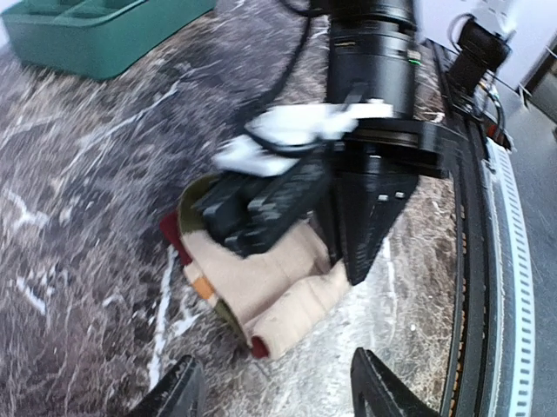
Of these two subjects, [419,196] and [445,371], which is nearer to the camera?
[445,371]

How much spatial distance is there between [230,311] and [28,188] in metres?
0.209

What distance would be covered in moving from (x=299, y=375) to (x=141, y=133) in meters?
0.243

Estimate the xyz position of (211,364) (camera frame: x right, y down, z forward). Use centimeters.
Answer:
(-3.8, 9.8, 16.9)

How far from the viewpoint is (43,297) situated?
0.165 metres

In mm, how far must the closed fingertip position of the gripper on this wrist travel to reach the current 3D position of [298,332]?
76

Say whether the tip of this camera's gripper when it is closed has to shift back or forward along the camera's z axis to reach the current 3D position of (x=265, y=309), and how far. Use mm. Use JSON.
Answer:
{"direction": "forward", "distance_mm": 92}

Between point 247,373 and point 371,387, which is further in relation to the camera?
point 247,373

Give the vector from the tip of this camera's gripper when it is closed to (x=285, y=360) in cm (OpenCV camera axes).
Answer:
(0.7, 4.7, 8.8)

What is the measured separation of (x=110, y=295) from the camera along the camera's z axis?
0.179m

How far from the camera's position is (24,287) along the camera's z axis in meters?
0.164

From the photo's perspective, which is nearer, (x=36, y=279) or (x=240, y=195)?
(x=240, y=195)

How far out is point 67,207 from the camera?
205 mm

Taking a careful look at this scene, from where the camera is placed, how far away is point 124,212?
0.213 m

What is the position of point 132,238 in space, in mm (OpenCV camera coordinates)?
(-102, 21, 203)

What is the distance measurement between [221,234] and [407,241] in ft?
0.653

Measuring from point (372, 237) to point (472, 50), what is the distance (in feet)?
1.380

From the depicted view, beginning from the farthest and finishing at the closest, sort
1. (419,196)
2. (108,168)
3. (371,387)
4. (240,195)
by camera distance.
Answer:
(419,196)
(108,168)
(240,195)
(371,387)

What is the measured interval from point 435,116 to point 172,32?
0.389 meters

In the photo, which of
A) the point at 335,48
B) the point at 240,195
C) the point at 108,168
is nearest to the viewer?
the point at 240,195

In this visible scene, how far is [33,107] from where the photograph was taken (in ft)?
0.833

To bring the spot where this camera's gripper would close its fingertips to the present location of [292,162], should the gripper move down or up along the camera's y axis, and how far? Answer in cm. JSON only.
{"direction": "up", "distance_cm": 6.9}

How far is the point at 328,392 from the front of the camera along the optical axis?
171 millimetres

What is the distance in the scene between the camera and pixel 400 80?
13.0 centimetres

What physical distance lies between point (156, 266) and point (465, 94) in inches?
20.19

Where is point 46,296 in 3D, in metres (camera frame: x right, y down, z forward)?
(-0.161, 0.062, 0.166)

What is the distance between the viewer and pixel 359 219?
15.0cm
